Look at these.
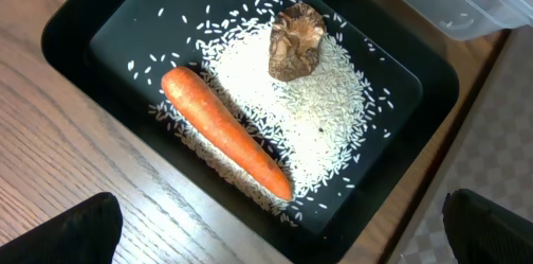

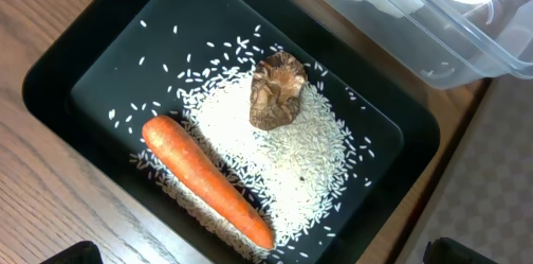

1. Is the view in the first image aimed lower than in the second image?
Yes.
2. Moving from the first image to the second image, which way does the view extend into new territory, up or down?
Up.
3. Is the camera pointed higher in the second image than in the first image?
Yes.
